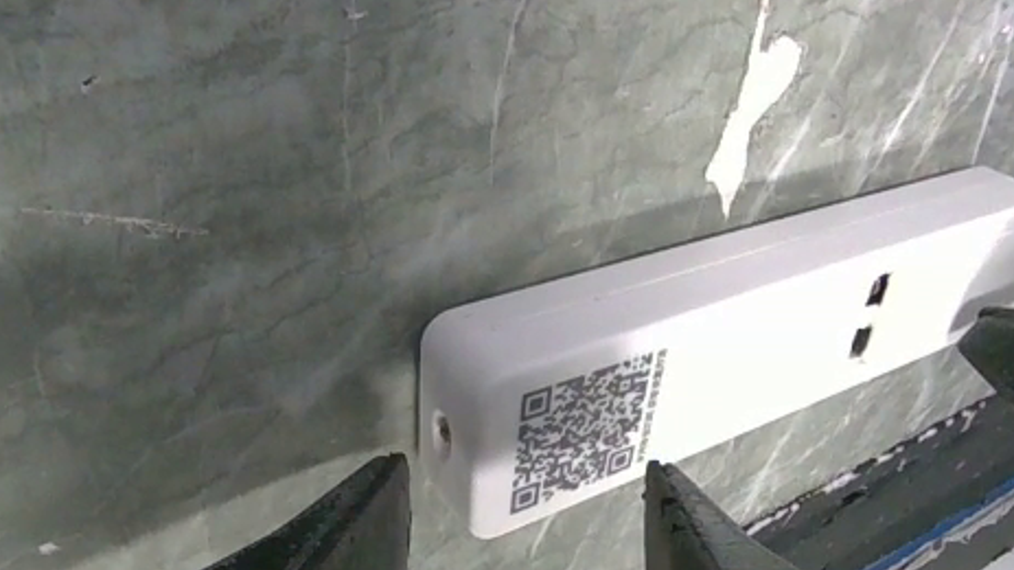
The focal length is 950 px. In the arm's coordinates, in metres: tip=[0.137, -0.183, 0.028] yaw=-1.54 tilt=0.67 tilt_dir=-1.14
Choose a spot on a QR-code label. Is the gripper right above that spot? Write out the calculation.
QR-code label: at (588, 417)
Where the gripper would land: (517, 472)
Offset right in the picture ≈ 0.013 m
Offset up in the picture ≈ 0.006 m
Picture right, in the arm's axes = (cos(yaw), sin(yaw)) = (cos(-1.54), sin(-1.54)) = (0.031, -1.000)
Picture up, in the arm's axes = (-sin(yaw), cos(yaw)) = (1.000, 0.031)
Move = offset right × picture right + offset up × picture up = 0.013 × (0.031, -1.000) + 0.006 × (1.000, 0.031) = (0.006, -0.013) m
Goal = tip + move = (0.137, -0.183) + (0.006, -0.013) = (0.143, -0.196) m
Length of the move = √(0.006² + (-0.013)²) = 0.014 m
Lined up (within 0.02 m)? 0.014 < 0.02, so yes
